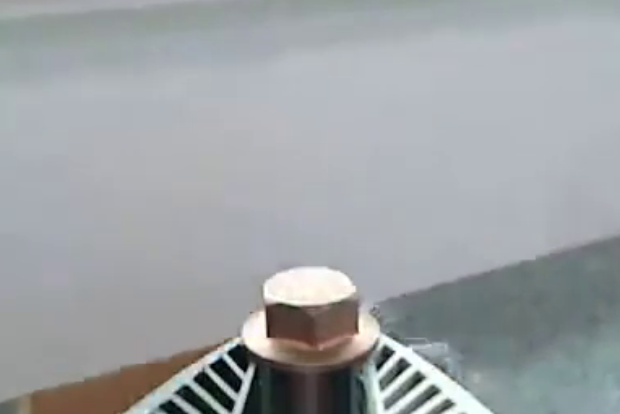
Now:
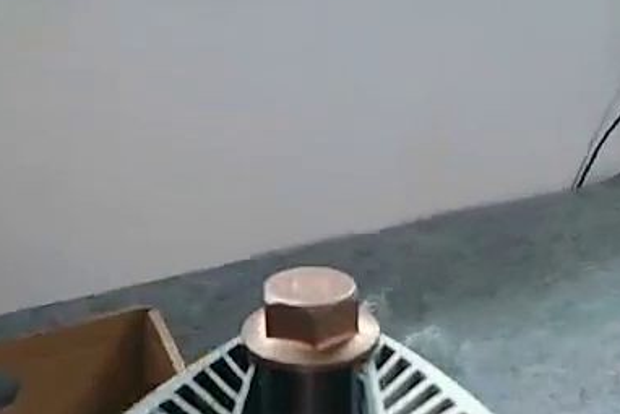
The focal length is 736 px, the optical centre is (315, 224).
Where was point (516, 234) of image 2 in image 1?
out of view
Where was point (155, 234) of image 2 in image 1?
hidden
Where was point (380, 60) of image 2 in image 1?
[533, 93]
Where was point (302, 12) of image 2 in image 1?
[459, 56]
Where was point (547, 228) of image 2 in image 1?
out of view
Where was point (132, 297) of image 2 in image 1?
hidden
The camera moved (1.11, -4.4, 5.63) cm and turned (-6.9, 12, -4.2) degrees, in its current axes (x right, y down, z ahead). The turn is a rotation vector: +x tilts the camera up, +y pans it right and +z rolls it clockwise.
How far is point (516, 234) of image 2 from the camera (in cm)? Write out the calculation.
Same point in image 1: out of view, so can't triangulate
Depth by eye ≈ 58.9 cm
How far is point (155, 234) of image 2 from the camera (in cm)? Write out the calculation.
Same point in image 1: hidden, so can't triangulate
Depth by eye ≈ 46.3 cm
